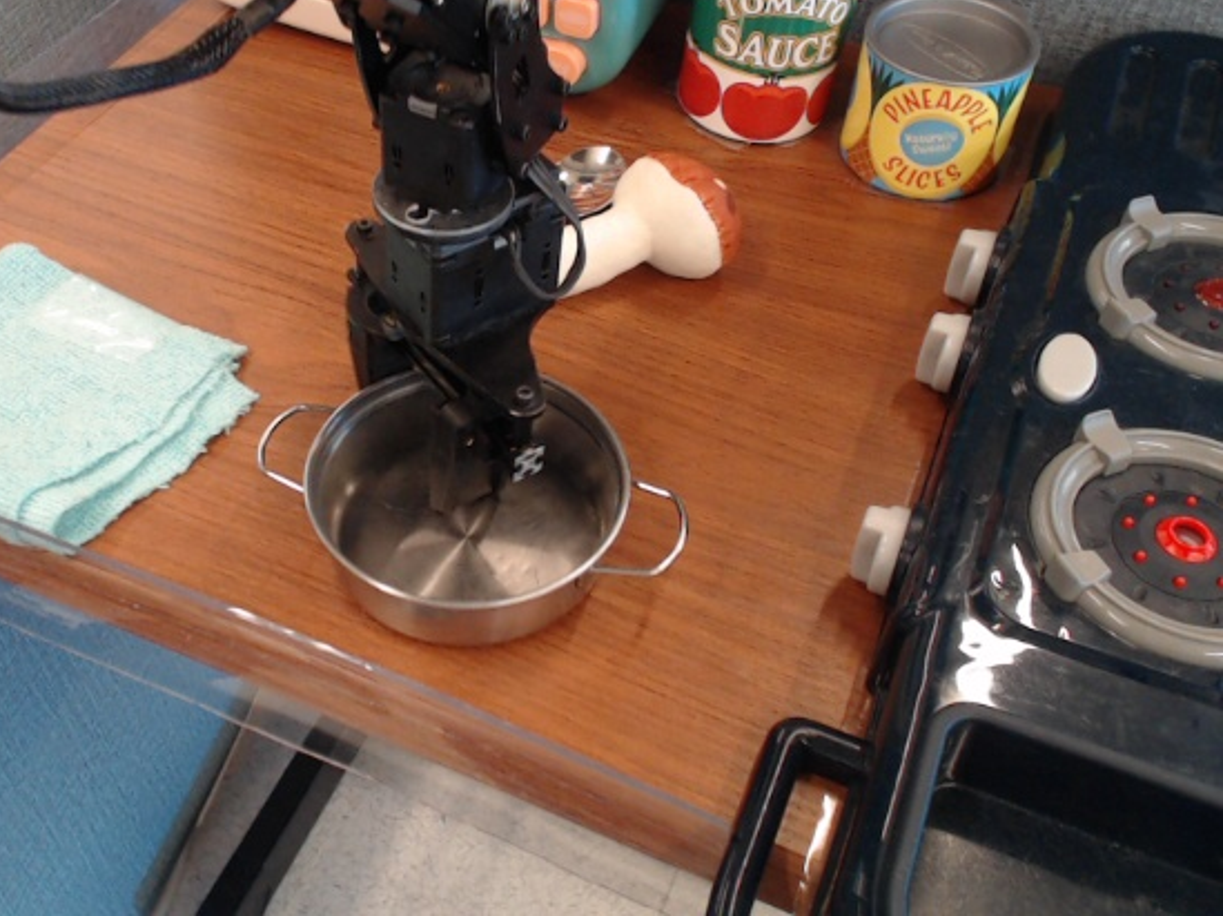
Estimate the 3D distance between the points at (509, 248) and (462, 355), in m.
0.035
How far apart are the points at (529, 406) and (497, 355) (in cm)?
2.3
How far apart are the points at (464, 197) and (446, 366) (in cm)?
7.1
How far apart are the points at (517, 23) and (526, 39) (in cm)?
0.8
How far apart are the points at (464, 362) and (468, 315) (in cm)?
1.5
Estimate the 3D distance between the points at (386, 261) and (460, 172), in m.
0.074
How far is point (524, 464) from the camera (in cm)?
40.4
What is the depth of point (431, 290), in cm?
39.2
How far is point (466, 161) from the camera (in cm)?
36.2
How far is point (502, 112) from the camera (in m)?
0.349
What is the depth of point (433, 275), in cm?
38.7
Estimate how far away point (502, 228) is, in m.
0.389
